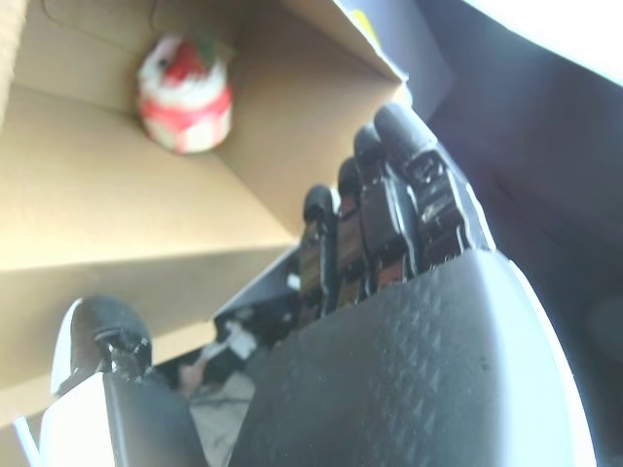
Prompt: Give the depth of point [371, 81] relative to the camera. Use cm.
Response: 21.4 centimeters

